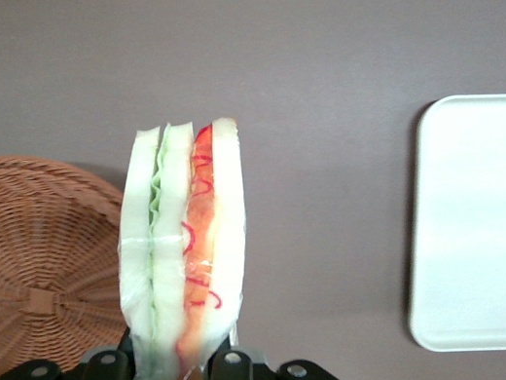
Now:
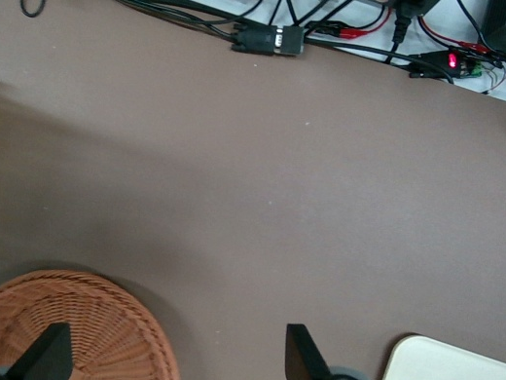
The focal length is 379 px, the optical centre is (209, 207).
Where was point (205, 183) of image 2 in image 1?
[115, 1]
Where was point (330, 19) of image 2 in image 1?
out of view
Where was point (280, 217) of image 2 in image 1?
[226, 10]
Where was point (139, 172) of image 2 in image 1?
[26, 18]
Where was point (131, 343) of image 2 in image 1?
[98, 234]
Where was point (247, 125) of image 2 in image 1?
out of view
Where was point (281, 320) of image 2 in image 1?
[271, 141]
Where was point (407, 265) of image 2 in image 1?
[403, 15]
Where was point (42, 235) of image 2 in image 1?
out of view
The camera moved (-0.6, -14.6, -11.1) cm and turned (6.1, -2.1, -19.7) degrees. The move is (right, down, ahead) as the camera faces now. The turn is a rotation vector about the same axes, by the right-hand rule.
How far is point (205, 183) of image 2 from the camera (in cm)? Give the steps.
In image 1: (115, 1)
Lens distortion: small
Without the rotation = (115, 1) rotated by (-6.1, 2.1, 19.7) degrees = (198, 35)
Parallax in y = 35 - 183 = -148 px
Pixels from centre = 35 - 207 = -172 px
Depth = (focal length × move down - pixels from centre × move ahead) / parallax = (379 × (-14.6) - (-172) × (-11.1)) / (-148) = (-5533.4 - 1909.2) / (-148) = -7442.6 / (-148) = 50.3 cm
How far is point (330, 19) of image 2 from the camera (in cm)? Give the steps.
In image 1: out of view, so can't triangulate
Estimated depth ≈ 49.5 cm
